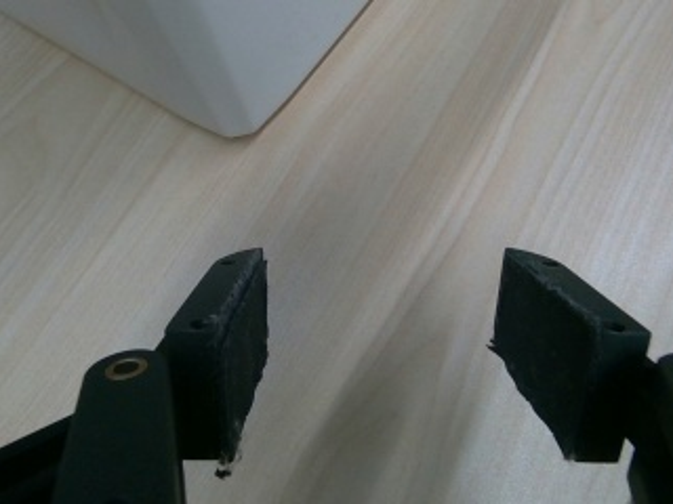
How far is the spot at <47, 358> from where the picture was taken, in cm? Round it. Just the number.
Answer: 16
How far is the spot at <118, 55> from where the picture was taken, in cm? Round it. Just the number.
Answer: 15
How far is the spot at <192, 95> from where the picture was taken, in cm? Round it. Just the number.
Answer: 15
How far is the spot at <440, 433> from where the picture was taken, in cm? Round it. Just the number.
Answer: 14
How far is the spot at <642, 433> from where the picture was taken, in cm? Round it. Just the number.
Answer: 7
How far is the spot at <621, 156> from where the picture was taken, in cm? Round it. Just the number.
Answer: 16
